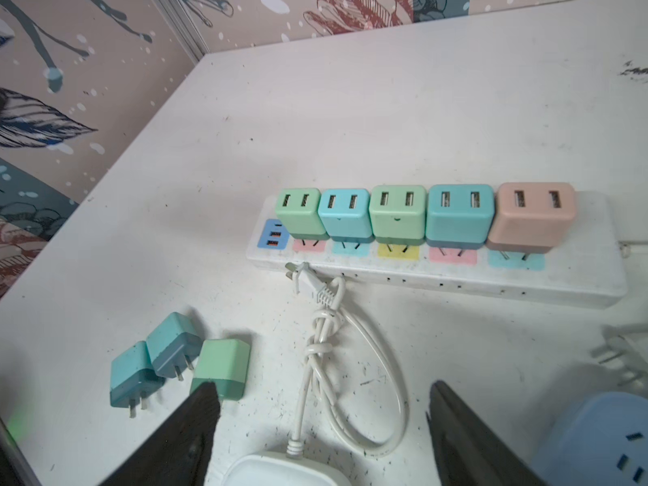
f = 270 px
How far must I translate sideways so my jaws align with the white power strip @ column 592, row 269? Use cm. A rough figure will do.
18 cm to the right.
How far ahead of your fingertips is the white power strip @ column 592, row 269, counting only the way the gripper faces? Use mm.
89 mm.
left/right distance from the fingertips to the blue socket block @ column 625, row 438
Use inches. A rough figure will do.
6 in to the right.
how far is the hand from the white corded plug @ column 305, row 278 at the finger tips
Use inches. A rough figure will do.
6 in.
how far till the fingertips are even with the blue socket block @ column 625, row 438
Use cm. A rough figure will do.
2 cm.
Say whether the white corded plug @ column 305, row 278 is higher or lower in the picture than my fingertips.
Higher.
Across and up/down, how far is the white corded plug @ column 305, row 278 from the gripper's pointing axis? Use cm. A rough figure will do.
1 cm to the left / 5 cm down.
